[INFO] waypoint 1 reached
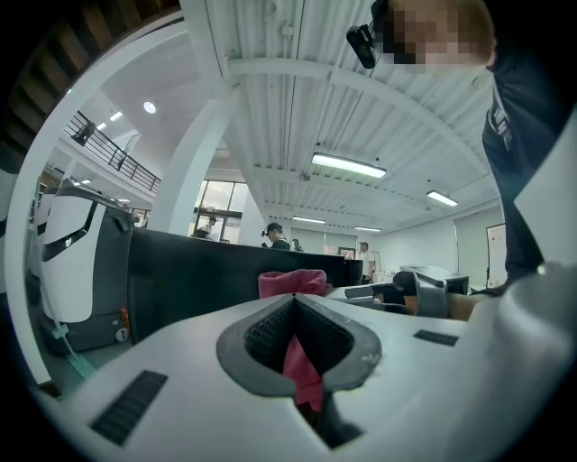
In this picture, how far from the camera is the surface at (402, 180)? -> ~7.7 ft.
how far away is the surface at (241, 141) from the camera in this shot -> ~5.8 ft.
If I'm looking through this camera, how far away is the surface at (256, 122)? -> ~5.4 ft.
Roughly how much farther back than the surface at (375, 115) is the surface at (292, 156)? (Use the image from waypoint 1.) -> ~3.5 ft.
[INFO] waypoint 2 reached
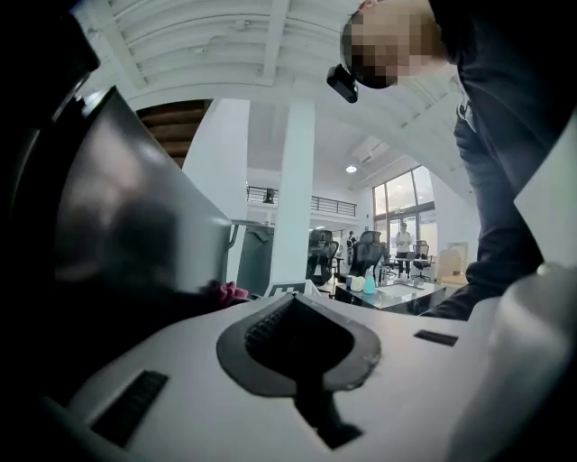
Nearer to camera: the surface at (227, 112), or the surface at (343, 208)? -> The surface at (227, 112).
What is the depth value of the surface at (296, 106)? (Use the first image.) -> ~4.5 ft.
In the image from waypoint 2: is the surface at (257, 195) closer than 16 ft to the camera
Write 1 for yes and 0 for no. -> 0
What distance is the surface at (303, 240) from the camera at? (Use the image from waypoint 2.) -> ~2.9 ft.
